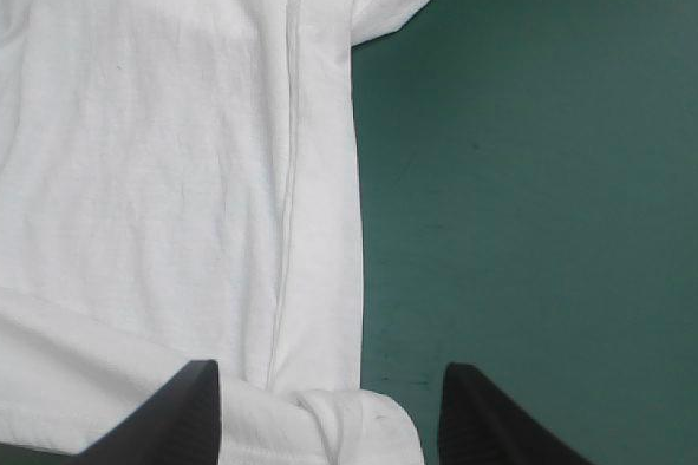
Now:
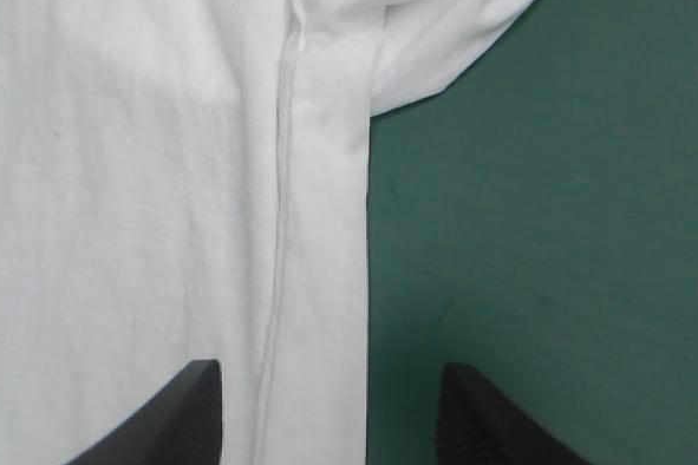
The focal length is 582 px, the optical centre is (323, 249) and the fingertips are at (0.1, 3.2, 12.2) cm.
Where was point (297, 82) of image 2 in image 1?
[301, 12]
